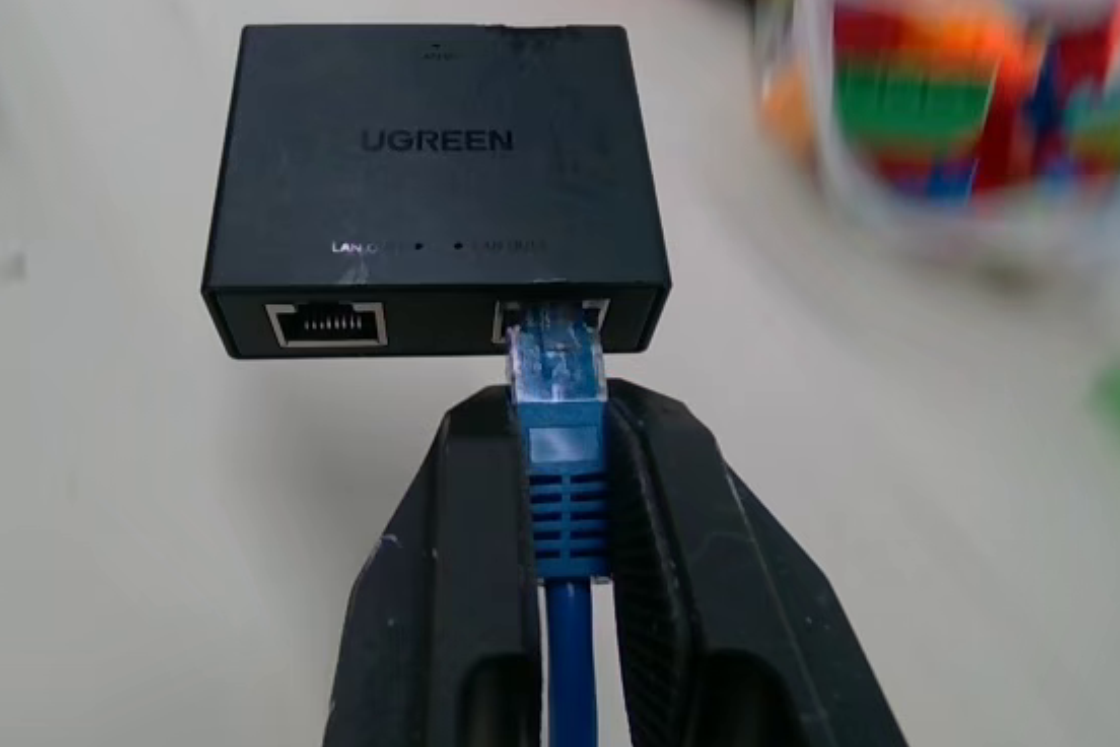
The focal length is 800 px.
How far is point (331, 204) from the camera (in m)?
0.099
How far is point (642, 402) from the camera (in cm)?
8.8
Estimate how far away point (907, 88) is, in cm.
30.9
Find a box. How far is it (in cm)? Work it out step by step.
Pixel: (435, 185)
Endpoints: (216, 191), (654, 191)
Size in the image = 654 - 216 = 438 px
Physical size ≈ 5.6 cm
Distance from the camera = focal length * physical size / size in the image = 800 * 5.6 / 438 = 10.2 cm
